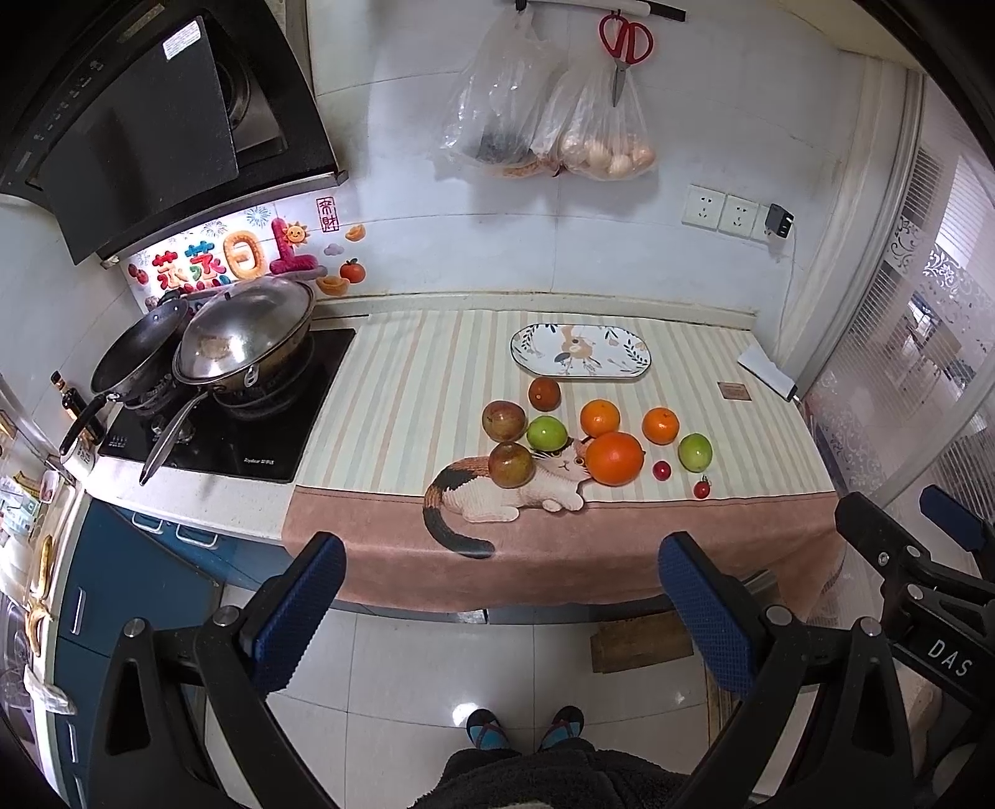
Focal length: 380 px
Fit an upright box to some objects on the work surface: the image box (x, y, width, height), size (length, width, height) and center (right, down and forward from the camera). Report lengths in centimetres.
large orange fruit: [585, 432, 60, 54]; [8.1, 5.9, 6.2]; [17.2, 8.5, 53.9] cm
brown round fruit: [488, 442, 47, 47]; [6.0, 4.7, 5.4]; [2.2, 9.3, 53.8] cm
green fruit: [678, 433, 35, 41]; [5.2, 5.1, 4.7]; [31.2, 8.1, 55.1] cm

